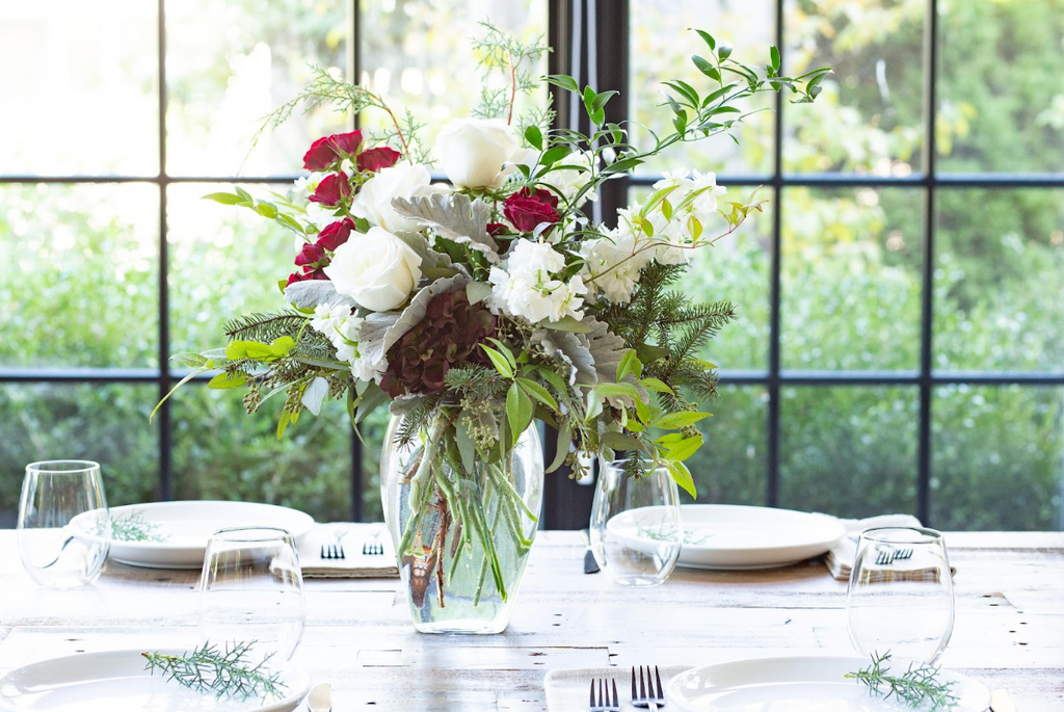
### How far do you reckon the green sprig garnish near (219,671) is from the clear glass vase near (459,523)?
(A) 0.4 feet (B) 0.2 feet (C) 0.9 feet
(C) 0.9 feet

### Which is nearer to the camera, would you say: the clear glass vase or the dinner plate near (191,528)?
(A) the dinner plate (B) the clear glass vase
(B) the clear glass vase

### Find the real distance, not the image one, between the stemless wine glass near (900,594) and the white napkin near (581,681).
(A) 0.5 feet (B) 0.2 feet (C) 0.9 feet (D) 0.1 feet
(C) 0.9 feet

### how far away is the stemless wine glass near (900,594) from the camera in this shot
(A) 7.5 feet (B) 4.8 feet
(B) 4.8 feet

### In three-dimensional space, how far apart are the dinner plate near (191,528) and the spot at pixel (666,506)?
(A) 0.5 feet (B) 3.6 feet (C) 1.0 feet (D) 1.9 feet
(D) 1.9 feet

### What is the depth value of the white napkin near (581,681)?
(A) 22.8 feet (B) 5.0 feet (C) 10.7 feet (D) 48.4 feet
(B) 5.0 feet

